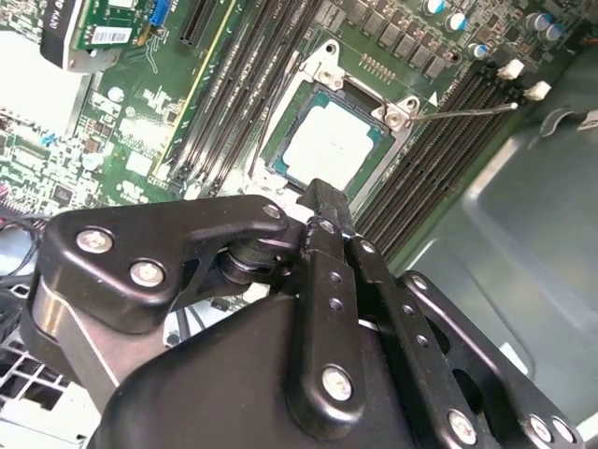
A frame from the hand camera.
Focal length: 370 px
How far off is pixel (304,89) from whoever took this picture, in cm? Around 21.2 centimeters
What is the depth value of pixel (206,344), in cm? Around 6.5 centimeters
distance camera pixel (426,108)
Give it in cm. Around 21.7 centimeters
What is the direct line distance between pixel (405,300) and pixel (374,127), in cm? Around 14.2 centimeters
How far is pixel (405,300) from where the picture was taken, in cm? Around 9.9 centimeters
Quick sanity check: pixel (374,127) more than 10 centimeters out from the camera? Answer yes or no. Yes
